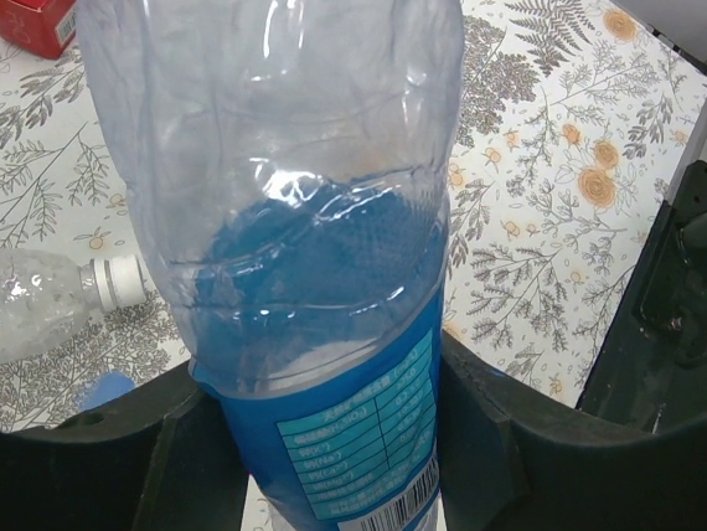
> What's the depth to the surface at x=507, y=489?
About 7.0 centimeters
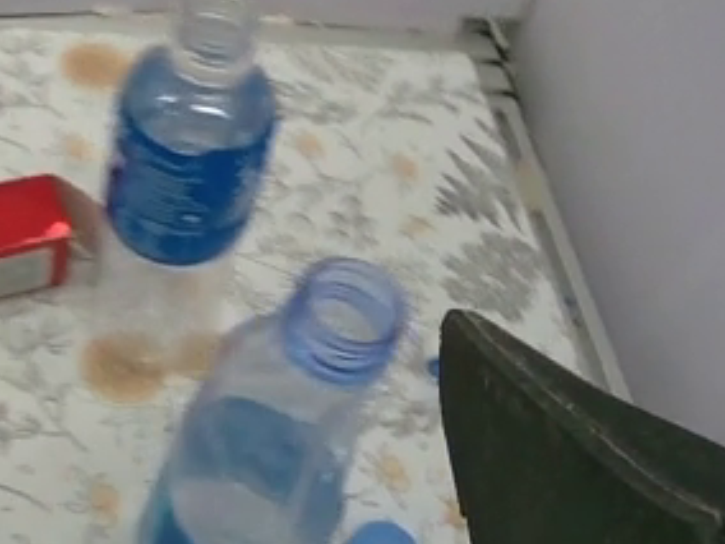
> What's the depth to the surface at x=248, y=187?
About 37.8 centimeters
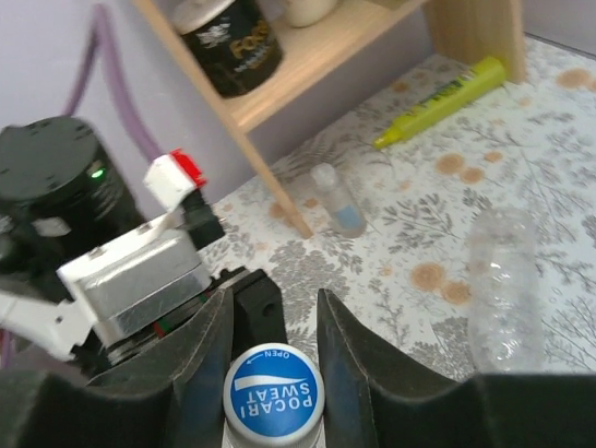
> What's the depth to the surface at x=451, y=328?
About 46.3 centimeters
